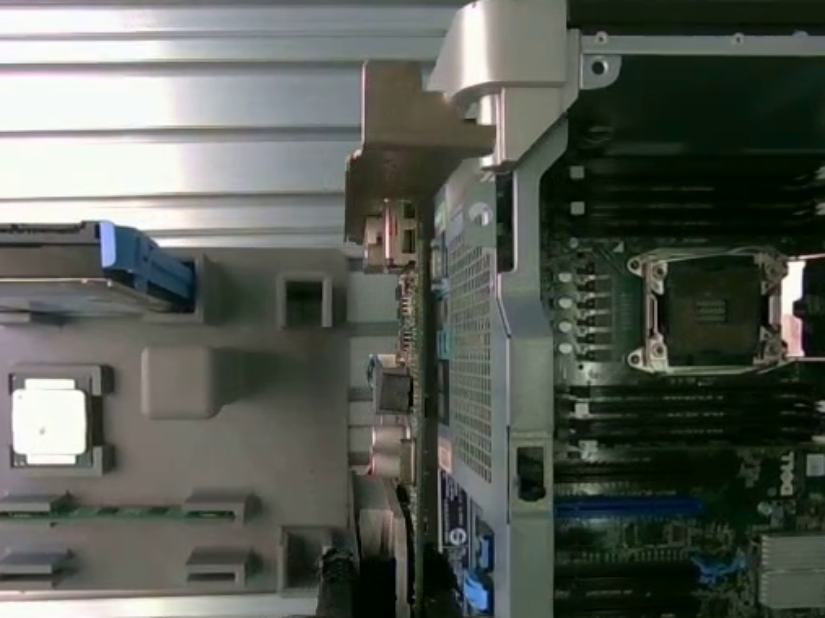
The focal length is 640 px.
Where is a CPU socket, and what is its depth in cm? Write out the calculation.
Location: (710, 298)
Edges: (645, 311), (780, 311)
Size in pixels = 780 - 645 = 135 px
Actual size ≈ 8.1 cm
Depth = focal length · actual size / size in pixels = 640 · 8.1 / 135 = 38.4 cm
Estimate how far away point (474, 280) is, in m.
0.282
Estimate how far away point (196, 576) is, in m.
0.375
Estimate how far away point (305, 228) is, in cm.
39.2
